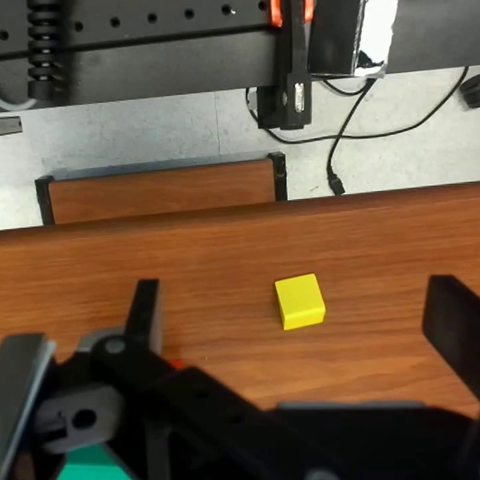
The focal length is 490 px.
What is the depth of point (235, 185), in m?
1.06
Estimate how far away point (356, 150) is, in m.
1.16
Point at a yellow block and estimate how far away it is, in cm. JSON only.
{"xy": [300, 295], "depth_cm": 34.8}
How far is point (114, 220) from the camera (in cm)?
35.4
